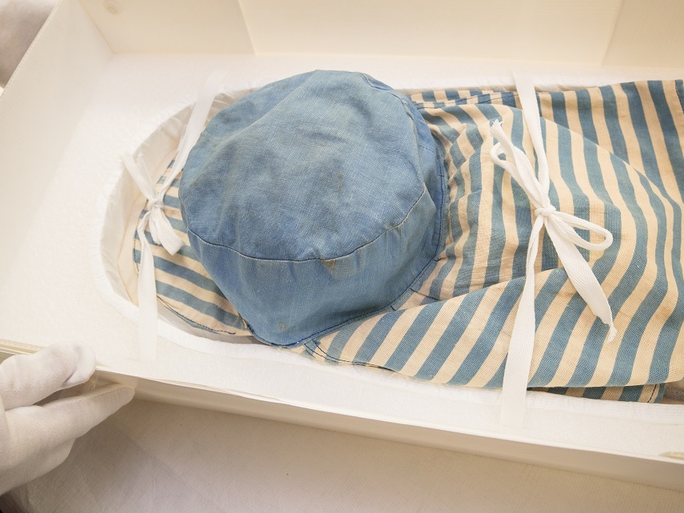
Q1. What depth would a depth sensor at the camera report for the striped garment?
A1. Looks like 49.7 cm.

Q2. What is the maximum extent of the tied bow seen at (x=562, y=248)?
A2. My estimate is 23.5 cm.

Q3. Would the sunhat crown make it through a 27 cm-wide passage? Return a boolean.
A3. true

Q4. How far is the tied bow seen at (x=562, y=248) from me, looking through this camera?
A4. 47.4 cm from the camera.

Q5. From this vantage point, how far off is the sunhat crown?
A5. I'd say 46.1 cm.

